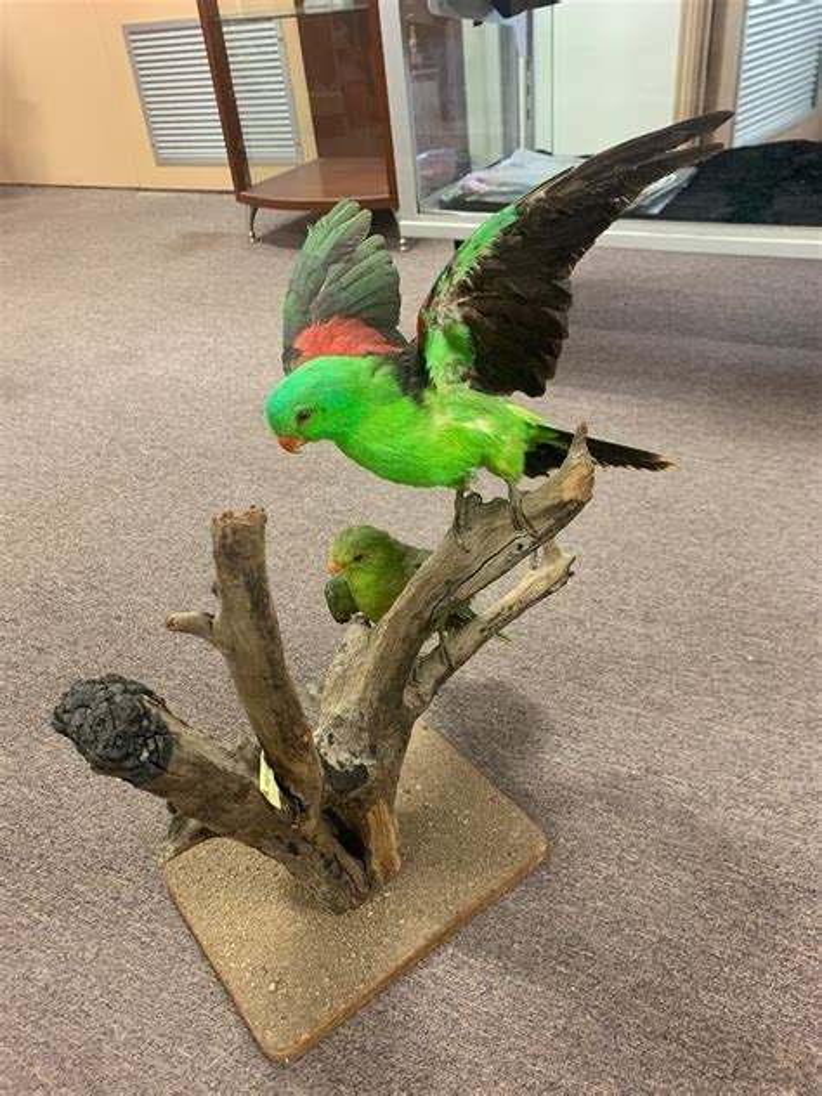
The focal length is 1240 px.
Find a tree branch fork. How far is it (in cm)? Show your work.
Position in the image: (351, 698)
Opposite edges: (169, 802), (590, 495)
Apparent span = √((590 − 169)² + (802 − 495)²) = 521 px
Real span ≈ 38.5 cm
Depth = focal length × real span / apparent span = 1240 × 38.5 / 521 = 91.6 cm
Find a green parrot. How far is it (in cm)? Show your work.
Position in the image: (456, 330)
Opposite edges: (290, 451), (727, 115)
Apparent span = √((727 − 290)² + (451 − 115)²) = 551 px
Real span ≈ 39.0 cm
Depth = focal length × real span / apparent span = 1240 × 39.0 / 551 = 87.8 cm
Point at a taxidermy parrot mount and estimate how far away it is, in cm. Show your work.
Position in the image: (415, 592)
Opposite edges: (172, 855), (692, 120)
Apparent span = √((692 − 172)² + (855 − 120)²) = 900 px
Real span ≈ 64.1 cm
Depth = focal length × real span / apparent span = 1240 × 64.1 / 900 = 88.3 cm
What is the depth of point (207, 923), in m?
1.020
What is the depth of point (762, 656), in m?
1.275
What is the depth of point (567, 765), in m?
1.167
